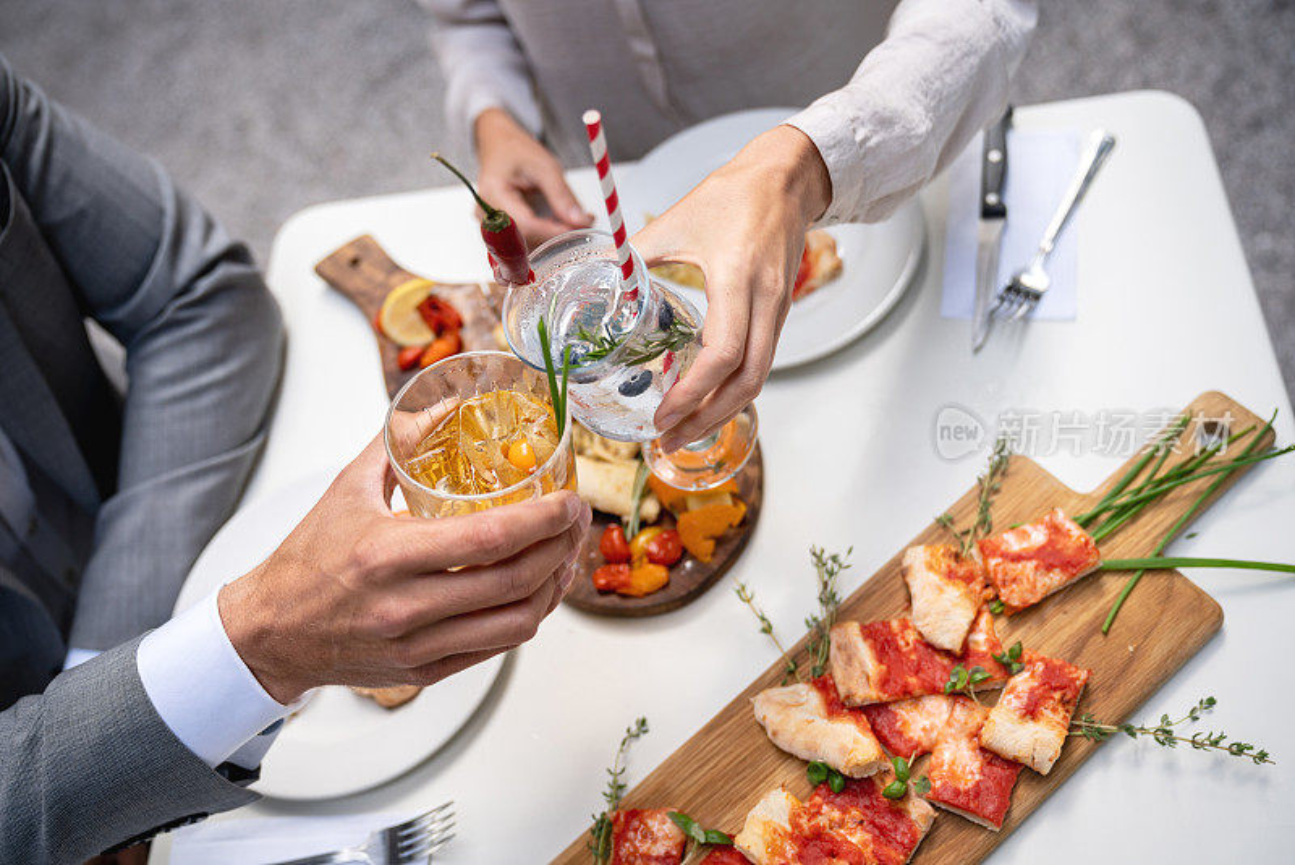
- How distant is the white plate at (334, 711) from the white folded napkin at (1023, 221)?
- Approximately 63.2 centimeters
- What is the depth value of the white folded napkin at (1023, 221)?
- Approximately 104.4 centimeters
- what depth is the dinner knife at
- Approximately 102.6 centimeters
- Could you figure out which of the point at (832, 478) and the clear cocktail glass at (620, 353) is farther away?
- The point at (832, 478)
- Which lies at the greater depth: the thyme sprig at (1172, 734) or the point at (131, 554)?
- The point at (131, 554)
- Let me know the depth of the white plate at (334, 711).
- Approximately 92.5 centimeters
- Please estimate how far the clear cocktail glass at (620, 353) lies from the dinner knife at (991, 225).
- Approximately 39.2 centimeters
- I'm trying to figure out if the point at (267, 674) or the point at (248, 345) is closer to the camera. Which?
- The point at (267, 674)
